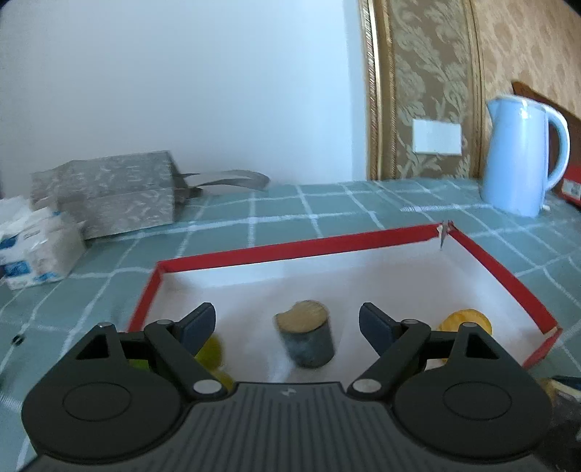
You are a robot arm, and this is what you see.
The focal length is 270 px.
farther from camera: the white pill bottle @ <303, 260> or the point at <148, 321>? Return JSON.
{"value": null}
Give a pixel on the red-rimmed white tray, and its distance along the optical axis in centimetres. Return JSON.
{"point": [326, 244], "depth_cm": 27.1}
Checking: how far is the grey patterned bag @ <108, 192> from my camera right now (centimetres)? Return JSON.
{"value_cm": 37.1}
